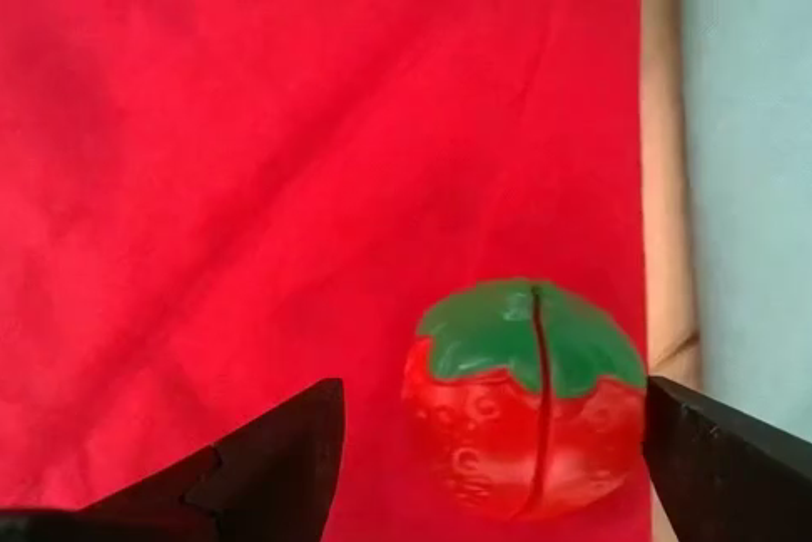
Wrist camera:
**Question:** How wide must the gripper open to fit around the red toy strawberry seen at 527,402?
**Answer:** roughly 4.0 centimeters

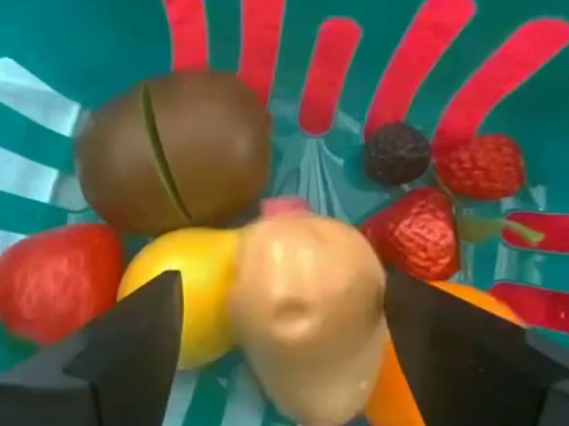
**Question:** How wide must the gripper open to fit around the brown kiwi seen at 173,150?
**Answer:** roughly 6.1 centimeters

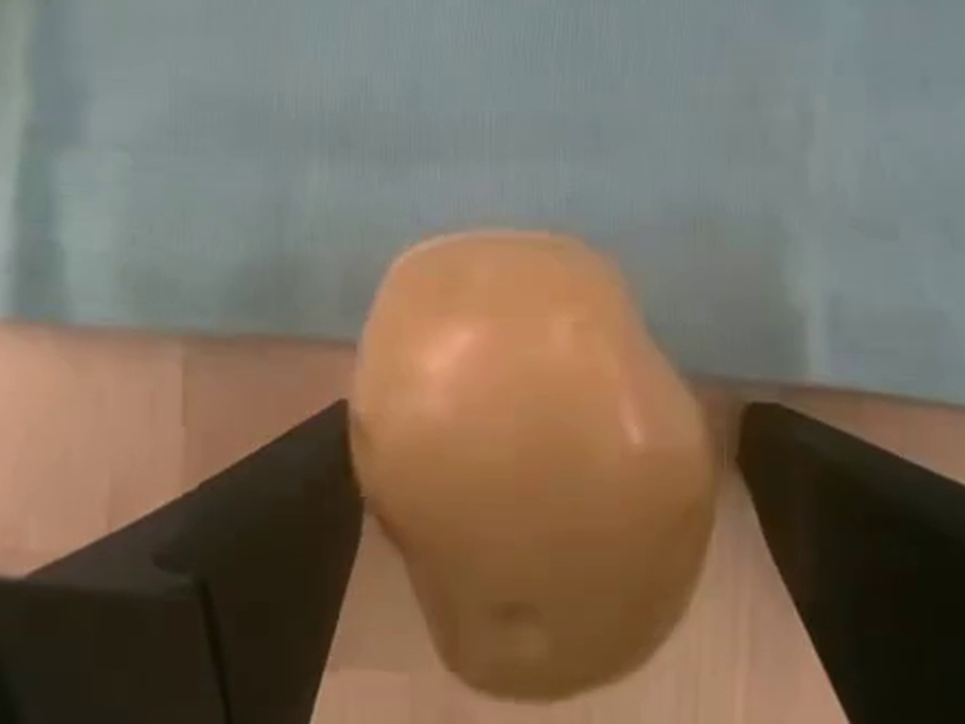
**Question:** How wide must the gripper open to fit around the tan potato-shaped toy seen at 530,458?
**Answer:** roughly 4.4 centimeters

